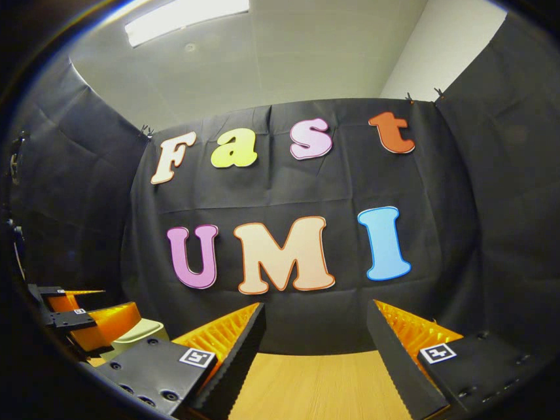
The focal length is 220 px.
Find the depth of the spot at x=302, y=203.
79.0 cm
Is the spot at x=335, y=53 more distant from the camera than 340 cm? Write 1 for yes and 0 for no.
0
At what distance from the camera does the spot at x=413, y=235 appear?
63.8 cm
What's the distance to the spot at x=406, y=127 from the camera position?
81.0 cm
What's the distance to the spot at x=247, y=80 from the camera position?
199.6 cm
